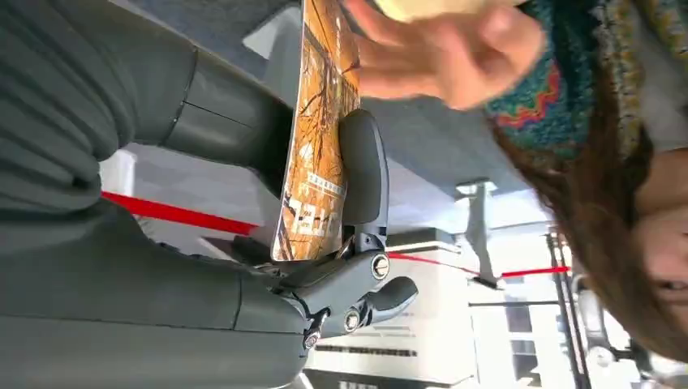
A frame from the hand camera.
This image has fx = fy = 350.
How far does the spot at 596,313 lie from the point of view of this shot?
Roughly 1.51 m.
